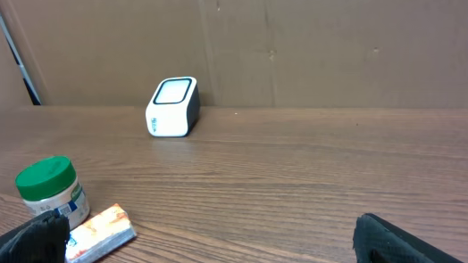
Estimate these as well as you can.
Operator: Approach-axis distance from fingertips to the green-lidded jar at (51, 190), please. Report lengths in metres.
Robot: 0.204 m
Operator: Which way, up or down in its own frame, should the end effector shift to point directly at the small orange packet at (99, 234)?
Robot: Down
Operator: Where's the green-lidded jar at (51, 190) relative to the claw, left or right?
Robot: Left
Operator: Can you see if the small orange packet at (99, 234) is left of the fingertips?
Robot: Yes
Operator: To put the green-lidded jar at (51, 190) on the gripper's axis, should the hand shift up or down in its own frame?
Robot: Down
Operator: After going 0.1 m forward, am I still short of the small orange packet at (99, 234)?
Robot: Yes
